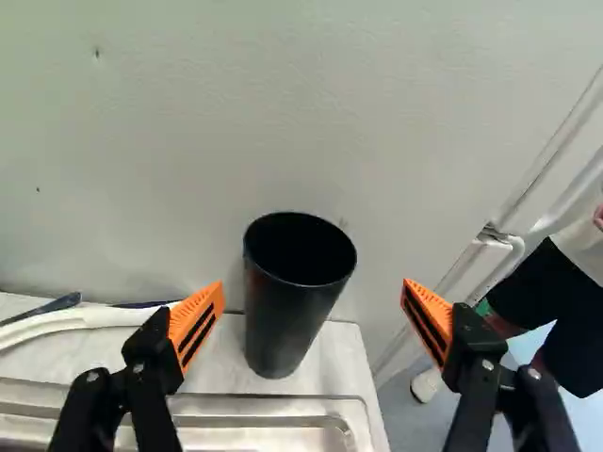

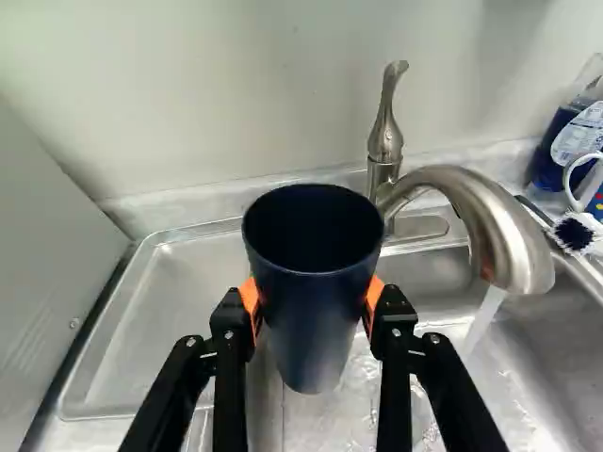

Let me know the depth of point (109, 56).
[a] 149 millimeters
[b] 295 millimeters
b
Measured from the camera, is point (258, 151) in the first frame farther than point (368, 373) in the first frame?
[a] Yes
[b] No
b
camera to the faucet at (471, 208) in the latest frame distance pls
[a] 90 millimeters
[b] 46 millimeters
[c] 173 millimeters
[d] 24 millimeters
c
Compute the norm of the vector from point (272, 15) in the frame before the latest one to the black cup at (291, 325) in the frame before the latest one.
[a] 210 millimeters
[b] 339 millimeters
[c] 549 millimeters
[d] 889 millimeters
a
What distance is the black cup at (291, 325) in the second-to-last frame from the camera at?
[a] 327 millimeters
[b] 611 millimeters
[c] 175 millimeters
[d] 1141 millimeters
c
